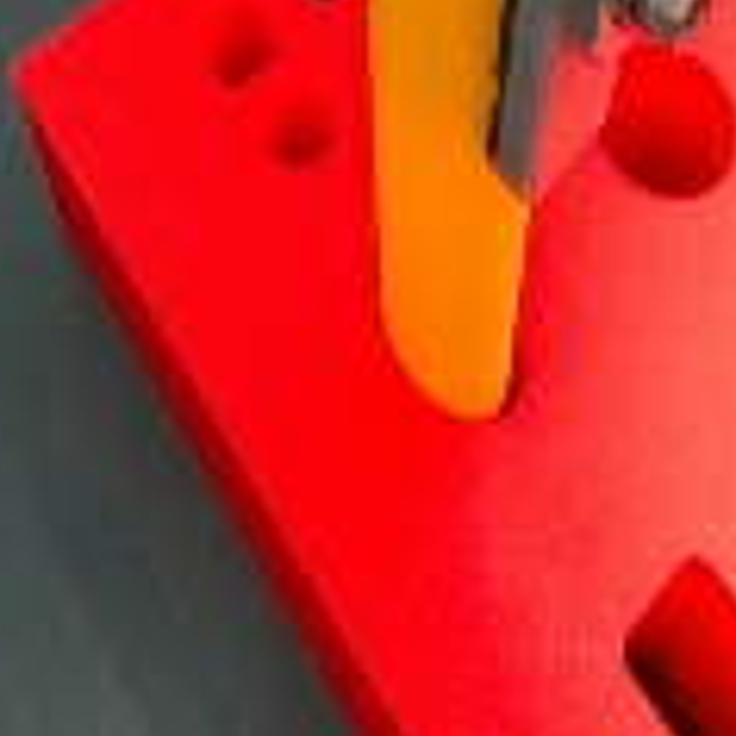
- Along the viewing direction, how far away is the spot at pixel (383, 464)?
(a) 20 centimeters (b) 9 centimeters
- (a)
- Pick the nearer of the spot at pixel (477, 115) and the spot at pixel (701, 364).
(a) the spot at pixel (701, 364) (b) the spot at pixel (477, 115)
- (b)
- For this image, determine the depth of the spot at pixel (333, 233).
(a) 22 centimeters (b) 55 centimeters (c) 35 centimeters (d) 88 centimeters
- (a)
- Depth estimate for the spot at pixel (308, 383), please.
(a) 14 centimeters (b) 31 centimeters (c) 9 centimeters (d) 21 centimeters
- (d)
